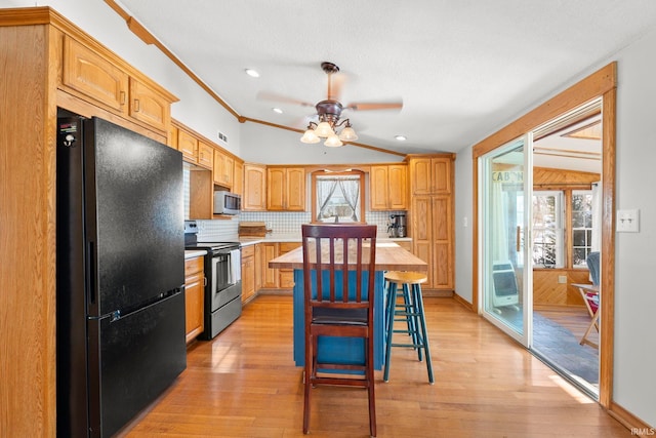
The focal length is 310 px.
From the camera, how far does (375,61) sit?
7.93 ft

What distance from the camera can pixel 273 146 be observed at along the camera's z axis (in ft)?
17.3

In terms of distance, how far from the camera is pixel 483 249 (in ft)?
12.7

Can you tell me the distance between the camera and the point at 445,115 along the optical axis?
3.25m

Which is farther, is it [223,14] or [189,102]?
[189,102]

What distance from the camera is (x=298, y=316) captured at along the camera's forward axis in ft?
6.91

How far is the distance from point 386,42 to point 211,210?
2.69 metres

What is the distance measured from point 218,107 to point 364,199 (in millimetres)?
2687

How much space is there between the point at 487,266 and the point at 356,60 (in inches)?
114

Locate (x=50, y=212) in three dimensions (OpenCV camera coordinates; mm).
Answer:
(-1313, -29, 1448)

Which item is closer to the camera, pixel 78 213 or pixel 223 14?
pixel 78 213

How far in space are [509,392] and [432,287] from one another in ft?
8.33

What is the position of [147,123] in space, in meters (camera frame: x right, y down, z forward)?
(-1.27, -0.67, 2.15)

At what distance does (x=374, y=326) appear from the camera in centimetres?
210

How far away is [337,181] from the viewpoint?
17.5 ft

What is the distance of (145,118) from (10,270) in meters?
1.18

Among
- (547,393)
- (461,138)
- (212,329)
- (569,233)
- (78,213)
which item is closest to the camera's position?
(78,213)

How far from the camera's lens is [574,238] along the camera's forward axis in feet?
15.7

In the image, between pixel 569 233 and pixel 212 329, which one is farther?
pixel 569 233

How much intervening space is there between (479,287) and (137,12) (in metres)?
4.45

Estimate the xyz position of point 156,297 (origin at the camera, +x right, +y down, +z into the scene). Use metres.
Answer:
(-1.11, 0.51, 1.98)

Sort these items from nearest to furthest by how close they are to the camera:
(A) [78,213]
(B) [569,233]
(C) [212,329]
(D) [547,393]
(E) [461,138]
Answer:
(A) [78,213], (D) [547,393], (C) [212,329], (E) [461,138], (B) [569,233]

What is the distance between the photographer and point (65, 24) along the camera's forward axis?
1.50m
